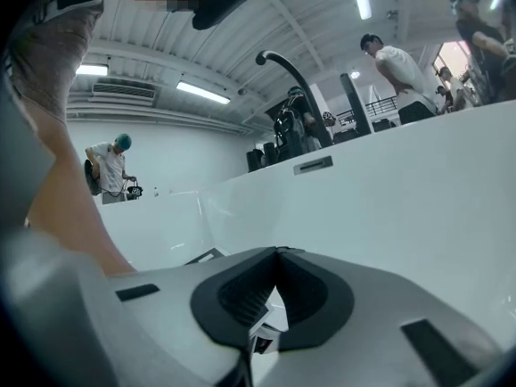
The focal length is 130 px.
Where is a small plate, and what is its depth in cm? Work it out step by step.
Pixel: (312, 165)
Opposite edges: (294, 170), (331, 160)
Span in the image = √((331 - 294)² + (170 - 160)²) = 38 px
Physical span ≈ 10.2 cm
Depth = focal length · physical span / span in the image = 130 · 10.2 / 38 = 34.9 cm
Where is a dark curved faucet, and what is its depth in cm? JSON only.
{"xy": [290, 68], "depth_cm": 33.1}
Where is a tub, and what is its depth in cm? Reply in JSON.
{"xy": [399, 186], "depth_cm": 21.9}
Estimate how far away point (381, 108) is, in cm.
567.3
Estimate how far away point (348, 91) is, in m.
0.285
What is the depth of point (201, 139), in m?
3.311
